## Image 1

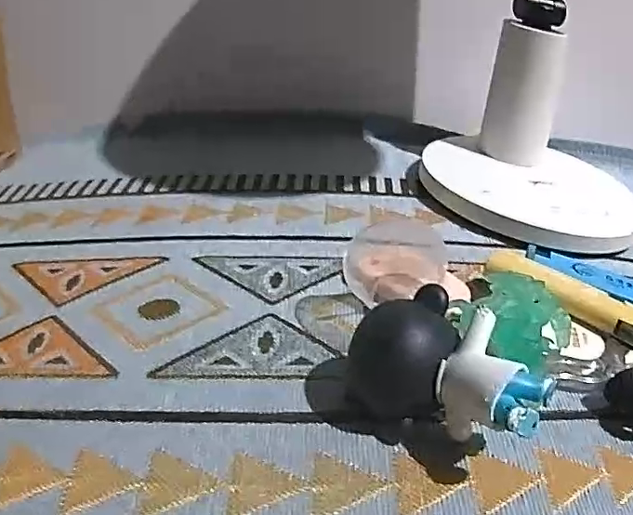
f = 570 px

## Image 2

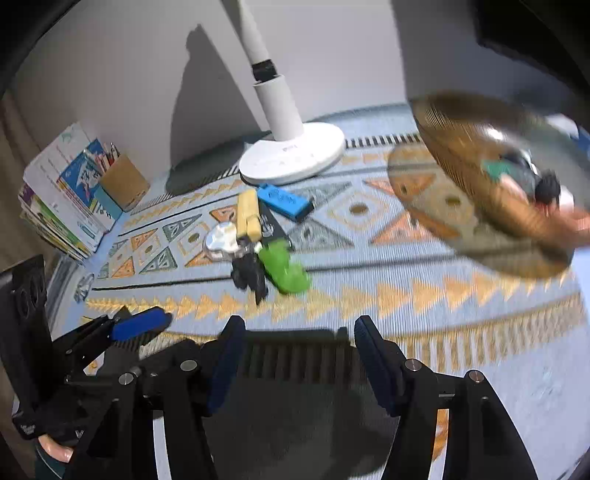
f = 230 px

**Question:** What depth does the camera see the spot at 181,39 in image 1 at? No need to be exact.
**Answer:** 0.41m

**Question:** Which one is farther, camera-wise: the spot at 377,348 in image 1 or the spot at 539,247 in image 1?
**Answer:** the spot at 539,247 in image 1

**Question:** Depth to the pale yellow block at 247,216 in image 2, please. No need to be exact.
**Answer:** 0.21m

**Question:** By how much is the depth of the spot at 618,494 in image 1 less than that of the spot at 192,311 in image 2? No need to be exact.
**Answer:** 0.03m

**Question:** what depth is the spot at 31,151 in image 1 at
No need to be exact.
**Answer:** 0.42m

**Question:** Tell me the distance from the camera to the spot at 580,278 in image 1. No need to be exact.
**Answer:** 0.27m

